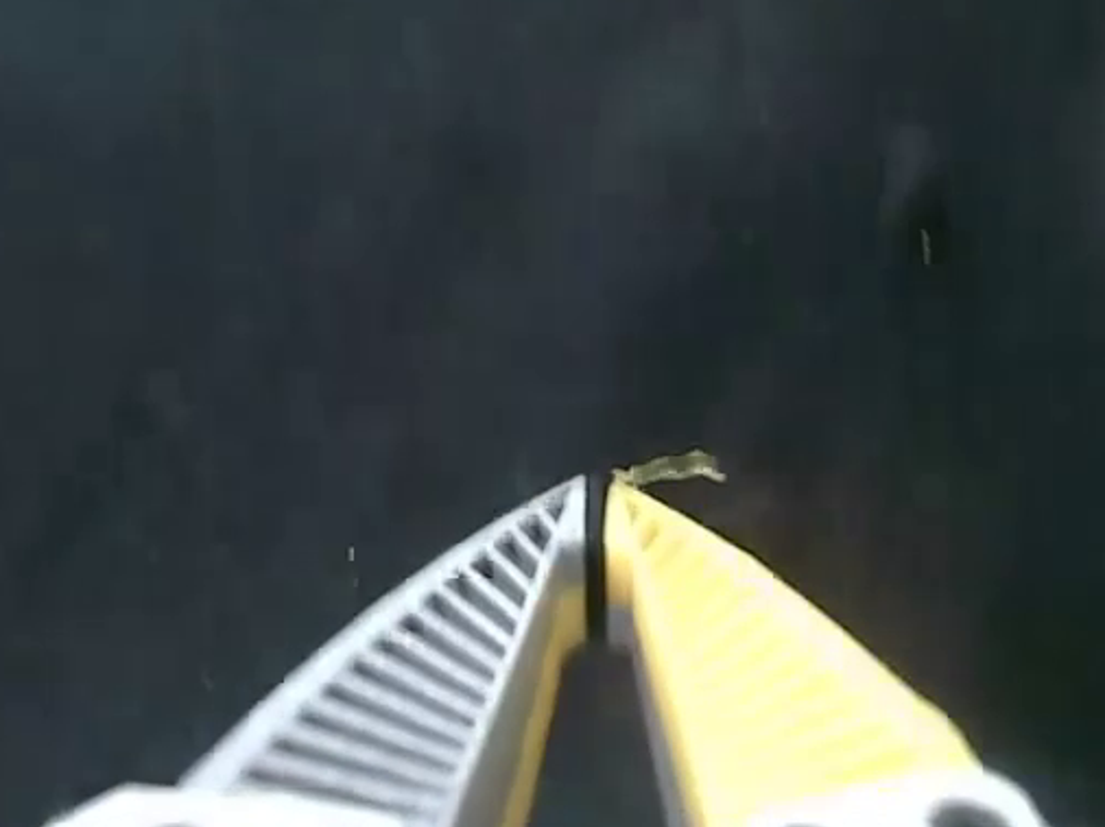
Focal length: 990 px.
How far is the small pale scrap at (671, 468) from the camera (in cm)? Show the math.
True size ≈ 1.8 cm
Edge pixels: (614, 472), (719, 466)
Size in the image = sqrt((719 - 614)^2 + (472 - 466)^2) = 105 px
Depth = focal length * true size / size in the image = 990 * 1.8 / 105 = 17.0 cm
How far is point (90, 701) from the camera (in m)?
0.17
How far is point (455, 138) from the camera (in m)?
0.21
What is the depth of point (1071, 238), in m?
0.17
